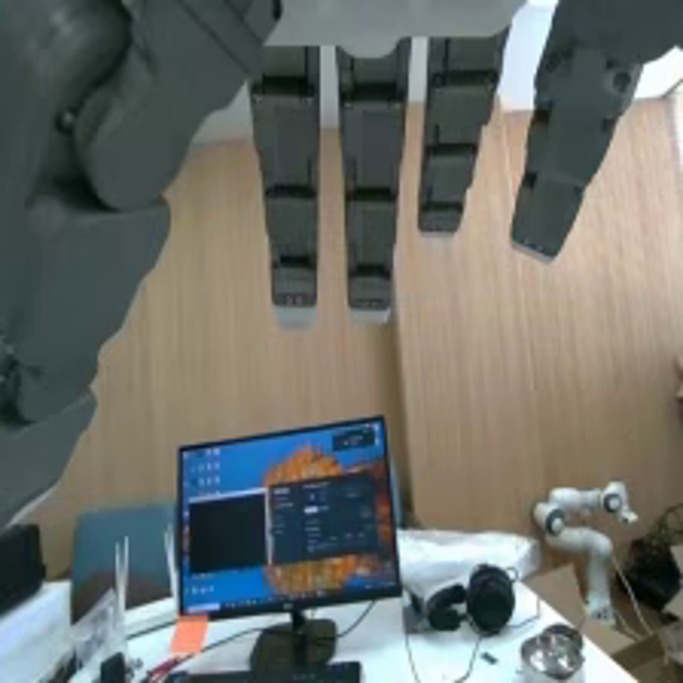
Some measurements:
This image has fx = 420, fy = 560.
> From the camera's point of view, which is nearer: the spot at pixel (150, 574) or the spot at pixel (175, 388)?
the spot at pixel (150, 574)
> I'd like the distance from the camera to the spot at pixel (501, 318). I need it in meters.
2.65 m
> Length of the straight line joining the spot at pixel (501, 318) and the spot at pixel (458, 370)? I need it in meters.
0.39 m
